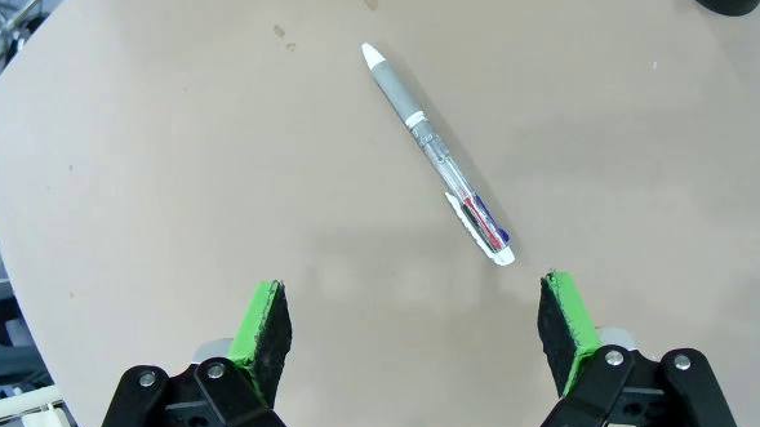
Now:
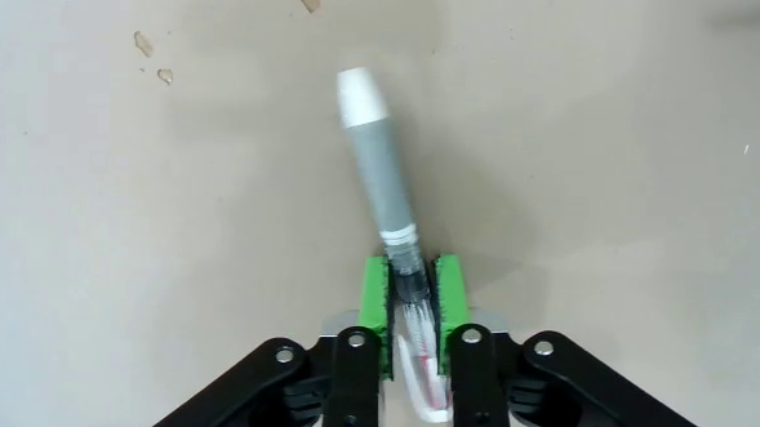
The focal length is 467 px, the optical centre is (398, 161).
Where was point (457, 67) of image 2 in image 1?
[448, 30]
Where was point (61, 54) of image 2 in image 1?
[225, 39]
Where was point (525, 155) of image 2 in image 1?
[493, 74]
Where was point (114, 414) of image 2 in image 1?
[192, 319]
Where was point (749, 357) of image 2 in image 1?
[733, 250]
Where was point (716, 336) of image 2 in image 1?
[686, 219]
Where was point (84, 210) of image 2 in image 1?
[221, 131]
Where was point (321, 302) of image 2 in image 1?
[373, 179]
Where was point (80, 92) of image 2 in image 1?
[235, 58]
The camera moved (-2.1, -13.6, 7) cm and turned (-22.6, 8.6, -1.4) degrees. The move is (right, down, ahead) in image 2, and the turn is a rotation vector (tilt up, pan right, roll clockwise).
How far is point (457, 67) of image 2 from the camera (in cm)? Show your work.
In image 1: (448, 30)
Lens distortion: small
Corrected for the turn = (448, 30) rotated by (22.6, -8.6, 1.4) degrees = (386, -205)
Shift in y = -205 − 67 = -272 px
Pixels from centre = -205 − 161 = -366 px
Depth = (focal length × move down − pixels from centre × move ahead) / shift = (467 × (-13.6) − (-366) × 7) / (-272) = (-6351.2 − (-2562)) / (-272) = -3789.2 / (-272) = 13.9 cm
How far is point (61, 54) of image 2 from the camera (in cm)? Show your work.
In image 1: (225, 39)
Lens distortion: too large to triangulate
Depth by eye ≈ 13.1 cm
